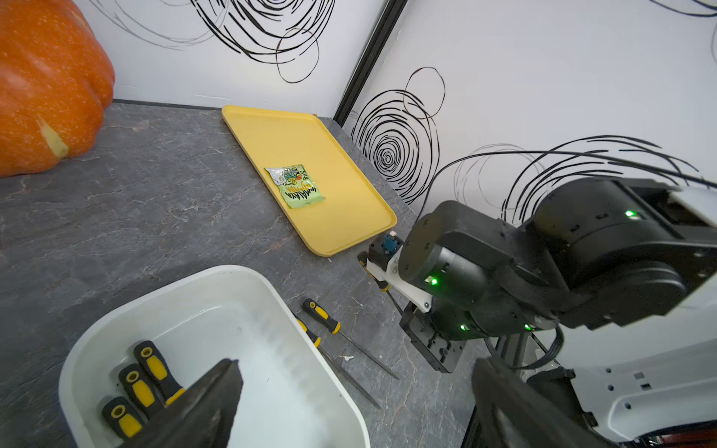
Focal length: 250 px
Q: distance from camera to the point at (102,350)?
A: roughly 20.5 centimetres
Q: distance from camera to the point at (560,203)?
A: roughly 17.8 centimetres
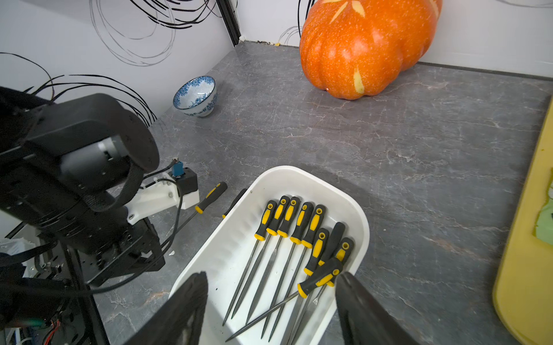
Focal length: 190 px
Q: distance from camera to the point at (96,208)?
A: roughly 18.2 centimetres
Q: distance from camera to the point at (221,168)?
A: roughly 40.9 centimetres
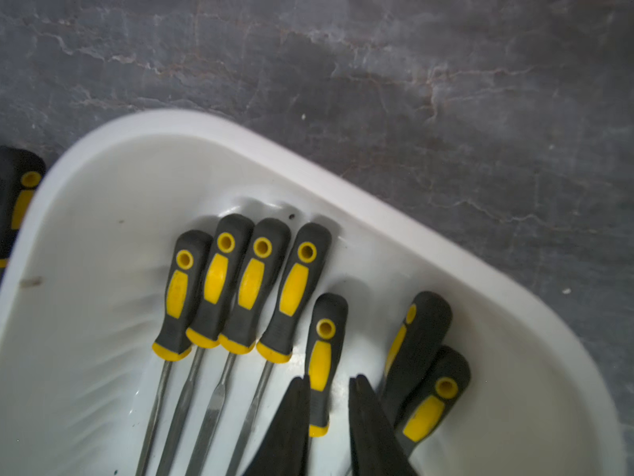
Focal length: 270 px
Q: distance from camera to the point at (149,340)?
A: roughly 14.3 centimetres
Q: distance from camera to the point at (94,151)?
A: roughly 7.4 centimetres
